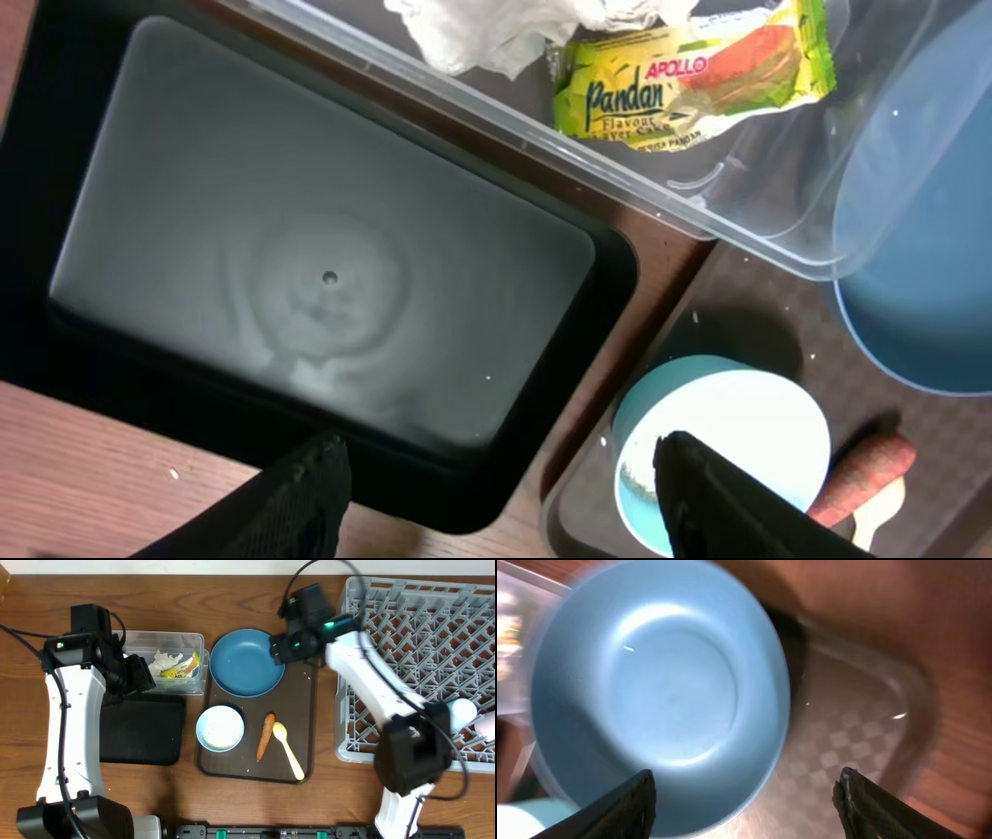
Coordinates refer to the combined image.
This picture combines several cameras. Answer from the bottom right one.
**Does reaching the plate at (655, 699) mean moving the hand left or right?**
Left

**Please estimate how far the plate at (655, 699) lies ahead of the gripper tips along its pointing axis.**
12.9 centimeters

